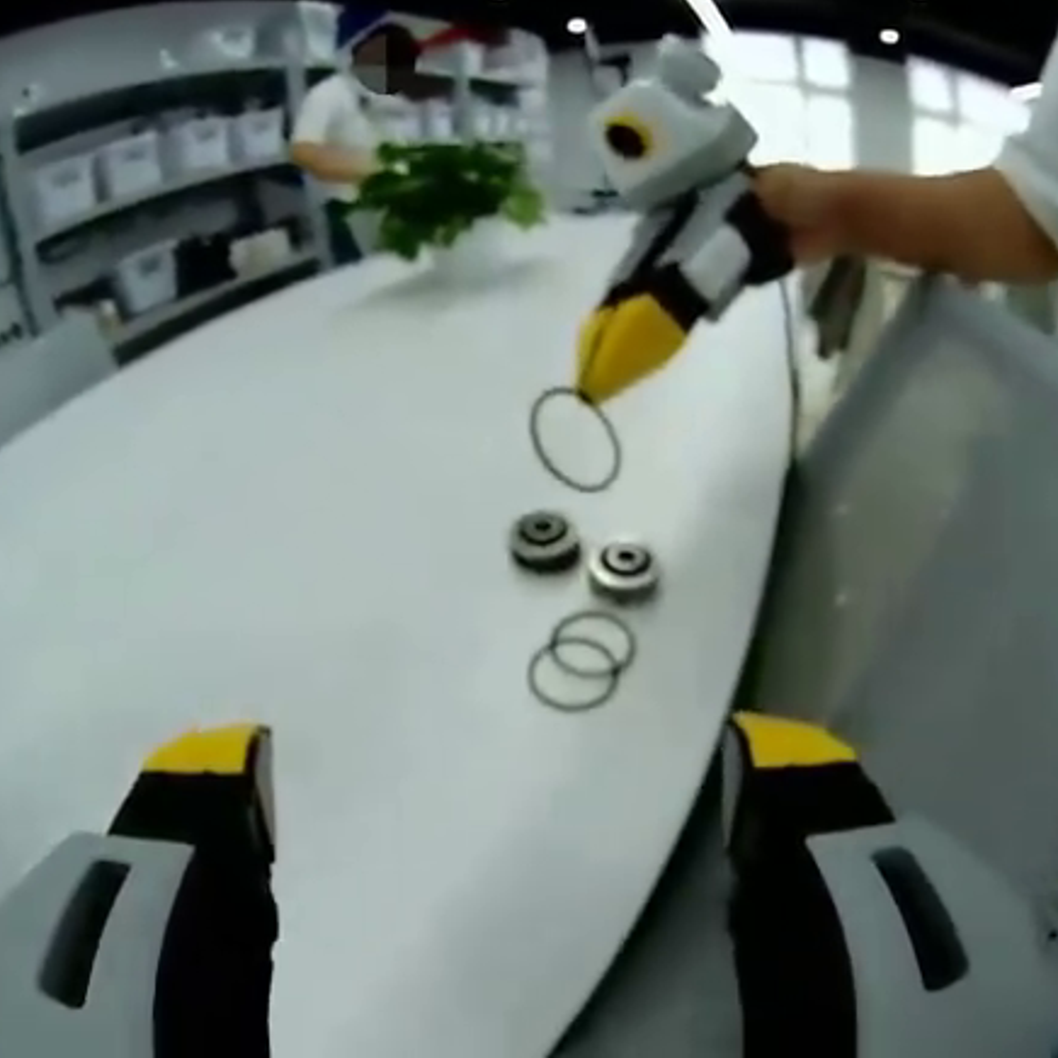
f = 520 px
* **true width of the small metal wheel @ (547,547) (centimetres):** 4
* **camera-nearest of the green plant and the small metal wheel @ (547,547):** small metal wheel
